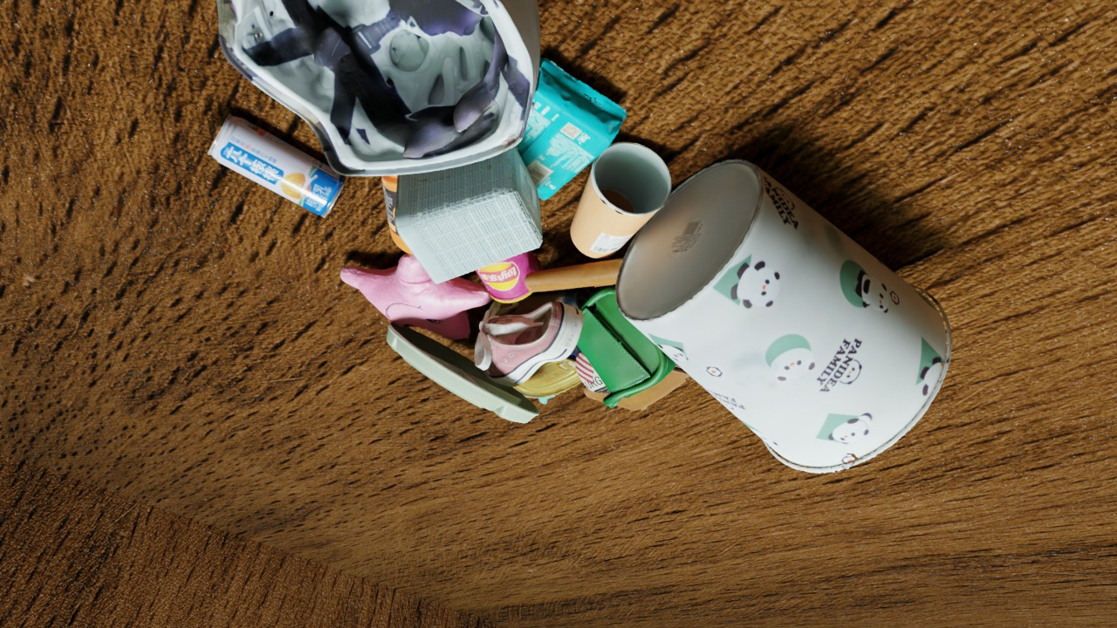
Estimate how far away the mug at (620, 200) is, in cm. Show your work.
Endpoints: (657, 155), (572, 243)
Actual size ≈ 12.3 cm
Size in pixels = √((657 - 572)² + (243 - 155)²) = 122 px
Focal length ≈ 800 px
Depth = focal length × actual size / size in pixels = 800 × 12.3 / 122 = 80.7 cm
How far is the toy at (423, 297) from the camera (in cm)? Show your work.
Endpoints: (340, 271), (469, 324)
Actual size ≈ 17.6 cm
Size in pixels = √((469 - 340)² + (324 - 271)²) = 139 px
Depth = focal length × actual size / size in pixels = 800 × 17.6 / 139 = 101.3 cm
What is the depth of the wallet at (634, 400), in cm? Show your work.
Endpoints: (587, 398), (688, 376)
Actual size ≈ 14.6 cm
Size in pixels = √((688 - 587)² + (398 - 376)²) = 103 px
Depth = focal length × actual size / size in pixels = 800 × 14.6 / 103 = 113.4 cm
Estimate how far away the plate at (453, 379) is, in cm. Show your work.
Endpoints: (387, 328), (531, 420)
Actual size ≈ 22.4 cm
Size in pixels = √((531 - 387)² + (420 - 328)²) = 171 px
Depth = focal length × actual size / size in pixels = 800 × 22.4 / 171 = 104.8 cm
